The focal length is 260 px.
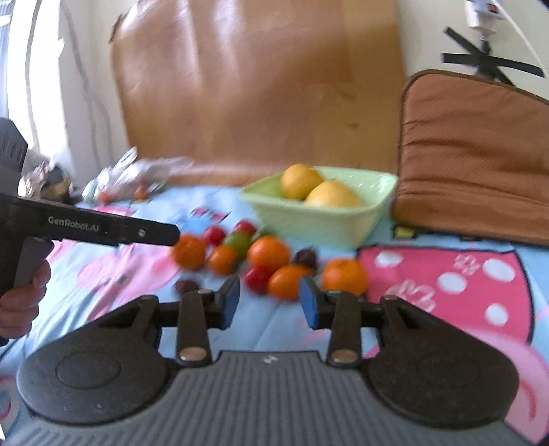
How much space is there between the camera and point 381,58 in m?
0.323

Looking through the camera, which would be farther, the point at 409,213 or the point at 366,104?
the point at 366,104

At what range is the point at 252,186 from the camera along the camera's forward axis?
13.22 inches

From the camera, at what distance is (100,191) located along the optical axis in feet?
1.698

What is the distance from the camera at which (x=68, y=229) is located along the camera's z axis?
12.1 cm

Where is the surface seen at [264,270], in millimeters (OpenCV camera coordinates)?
(-4, 42, 220)

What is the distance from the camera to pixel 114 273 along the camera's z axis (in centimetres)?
26.5

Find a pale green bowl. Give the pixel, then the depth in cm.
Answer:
(308, 223), 26.0 cm

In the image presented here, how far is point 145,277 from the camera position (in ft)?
0.838

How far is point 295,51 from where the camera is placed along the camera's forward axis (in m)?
0.375

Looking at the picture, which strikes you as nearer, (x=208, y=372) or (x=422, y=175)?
(x=208, y=372)

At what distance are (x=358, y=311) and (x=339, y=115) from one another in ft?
1.352

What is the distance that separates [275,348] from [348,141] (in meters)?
0.386

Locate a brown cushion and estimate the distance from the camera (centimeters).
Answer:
(473,154), 31.6 centimeters

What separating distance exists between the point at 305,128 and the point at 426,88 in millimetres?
236

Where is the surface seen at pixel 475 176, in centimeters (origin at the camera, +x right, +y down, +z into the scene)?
(35.0, -7.7, 32.5)

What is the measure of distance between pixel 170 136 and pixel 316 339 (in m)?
0.617

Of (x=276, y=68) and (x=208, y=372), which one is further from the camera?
(x=276, y=68)

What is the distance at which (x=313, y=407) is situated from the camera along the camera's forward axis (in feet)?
0.131
